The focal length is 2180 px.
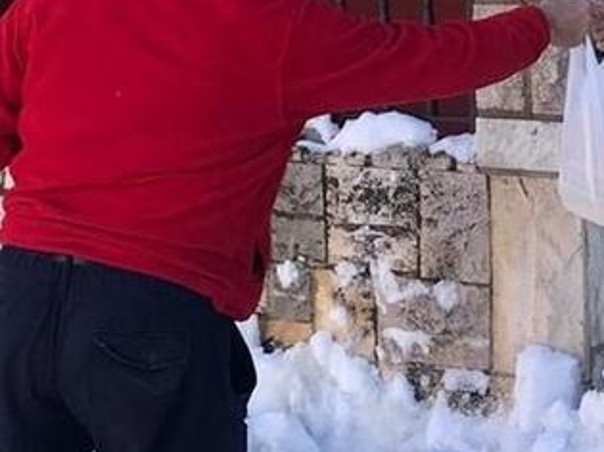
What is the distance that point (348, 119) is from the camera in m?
6.64

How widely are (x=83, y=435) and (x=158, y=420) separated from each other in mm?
265

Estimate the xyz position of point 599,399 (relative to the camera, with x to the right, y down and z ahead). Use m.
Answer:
(0.74, 0.43, 5.37)

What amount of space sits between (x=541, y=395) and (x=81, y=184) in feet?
5.59

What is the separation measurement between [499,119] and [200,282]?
62.5 inches

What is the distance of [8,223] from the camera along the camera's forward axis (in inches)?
177

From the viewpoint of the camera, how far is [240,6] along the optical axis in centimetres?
424

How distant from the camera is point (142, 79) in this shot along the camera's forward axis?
4.27m

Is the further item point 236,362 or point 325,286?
point 325,286

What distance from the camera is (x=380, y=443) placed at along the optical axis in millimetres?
5944

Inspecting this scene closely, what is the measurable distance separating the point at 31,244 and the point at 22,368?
0.81 ft

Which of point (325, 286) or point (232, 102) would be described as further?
point (325, 286)

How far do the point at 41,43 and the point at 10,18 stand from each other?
130 mm

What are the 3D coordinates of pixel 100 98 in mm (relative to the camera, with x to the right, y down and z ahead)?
(-392, -249, 4297)

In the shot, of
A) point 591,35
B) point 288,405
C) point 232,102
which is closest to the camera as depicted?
point 232,102

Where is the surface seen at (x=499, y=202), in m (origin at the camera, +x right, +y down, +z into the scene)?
(0.53, -0.06, 5.78)

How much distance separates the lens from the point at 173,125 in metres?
4.27

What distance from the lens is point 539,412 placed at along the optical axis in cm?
557

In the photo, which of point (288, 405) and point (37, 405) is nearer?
point (37, 405)

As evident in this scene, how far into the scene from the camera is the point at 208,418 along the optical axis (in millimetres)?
4392

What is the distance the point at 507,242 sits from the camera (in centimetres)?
577

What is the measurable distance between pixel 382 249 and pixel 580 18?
1390 millimetres

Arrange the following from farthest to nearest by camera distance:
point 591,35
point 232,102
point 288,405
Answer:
point 288,405 > point 591,35 > point 232,102
